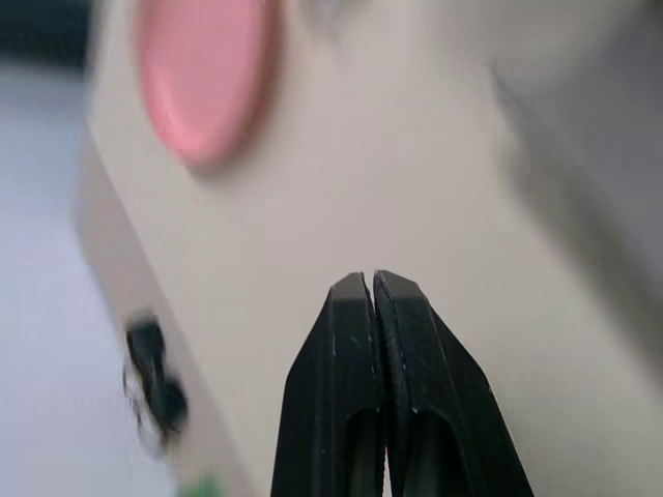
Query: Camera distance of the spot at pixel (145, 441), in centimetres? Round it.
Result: 56 centimetres
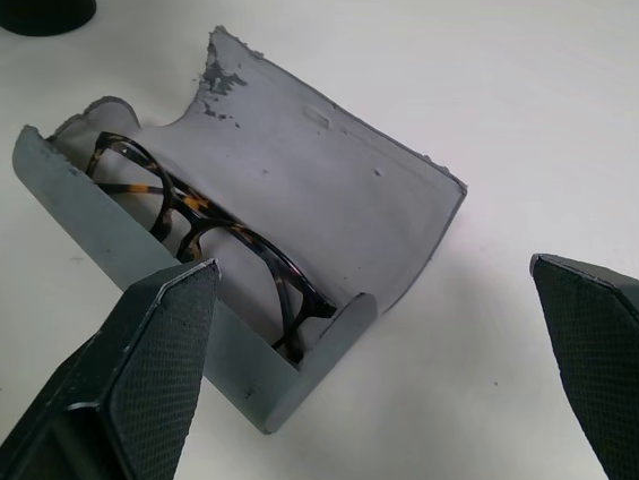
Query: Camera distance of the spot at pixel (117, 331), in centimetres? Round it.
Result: 7 centimetres
